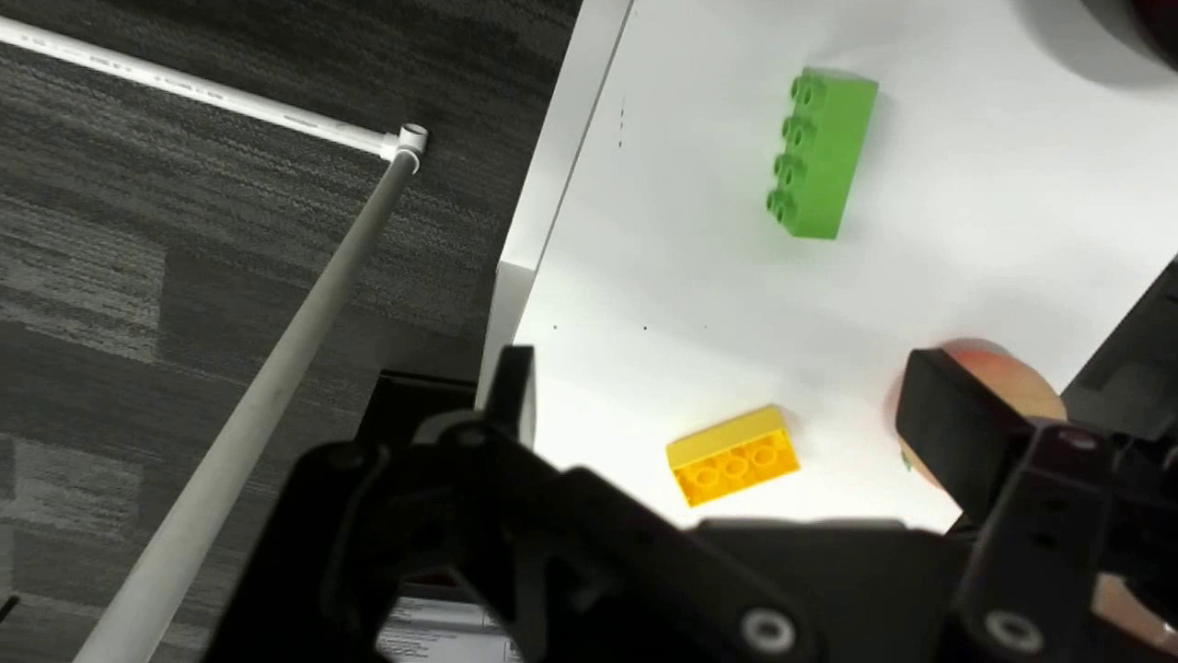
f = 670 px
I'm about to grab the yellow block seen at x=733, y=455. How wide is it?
3.7 centimeters.
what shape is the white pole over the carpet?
long, thin cylinder
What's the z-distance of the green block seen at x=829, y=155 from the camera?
26.6 centimeters.
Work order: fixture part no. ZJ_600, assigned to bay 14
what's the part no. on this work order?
ZJ_600
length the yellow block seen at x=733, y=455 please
6.4 centimeters.
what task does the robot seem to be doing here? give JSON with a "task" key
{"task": "picking up objects from a white table"}
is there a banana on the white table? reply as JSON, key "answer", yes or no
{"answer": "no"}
